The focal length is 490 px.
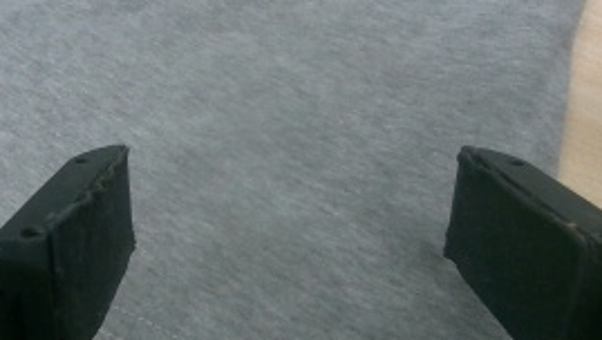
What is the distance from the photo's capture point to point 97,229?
2.97 inches

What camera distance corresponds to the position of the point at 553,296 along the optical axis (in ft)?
0.242

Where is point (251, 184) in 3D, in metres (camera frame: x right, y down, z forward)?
(-0.014, 0.004, 0.134)

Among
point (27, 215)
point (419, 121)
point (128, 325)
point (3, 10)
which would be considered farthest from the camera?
point (3, 10)

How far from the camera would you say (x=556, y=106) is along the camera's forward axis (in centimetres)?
14.2

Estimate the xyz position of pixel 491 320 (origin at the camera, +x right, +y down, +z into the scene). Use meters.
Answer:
(0.043, 0.034, 0.119)

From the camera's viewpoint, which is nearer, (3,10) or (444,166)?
(444,166)

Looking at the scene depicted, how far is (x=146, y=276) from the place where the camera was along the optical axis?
12.3 centimetres

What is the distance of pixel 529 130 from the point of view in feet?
0.456

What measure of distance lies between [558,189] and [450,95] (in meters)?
0.068

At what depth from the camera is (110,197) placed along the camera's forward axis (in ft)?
0.267

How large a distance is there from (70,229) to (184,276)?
0.061 metres

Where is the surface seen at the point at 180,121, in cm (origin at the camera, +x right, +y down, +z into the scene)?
(-3.6, -1.4, 14.2)

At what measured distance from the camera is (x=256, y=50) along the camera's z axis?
15.3 cm

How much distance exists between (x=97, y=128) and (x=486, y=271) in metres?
0.112

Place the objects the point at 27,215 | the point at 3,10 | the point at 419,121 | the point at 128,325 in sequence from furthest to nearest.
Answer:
the point at 3,10 > the point at 419,121 > the point at 128,325 > the point at 27,215

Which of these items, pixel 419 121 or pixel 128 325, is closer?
pixel 128 325

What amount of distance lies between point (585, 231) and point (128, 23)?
5.66 inches

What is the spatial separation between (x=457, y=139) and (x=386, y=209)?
0.029m

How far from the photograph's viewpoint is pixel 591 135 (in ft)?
0.458

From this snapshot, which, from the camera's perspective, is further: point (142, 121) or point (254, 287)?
point (142, 121)

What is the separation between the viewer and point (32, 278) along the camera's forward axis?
2.42 inches

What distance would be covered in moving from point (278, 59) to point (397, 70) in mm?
36
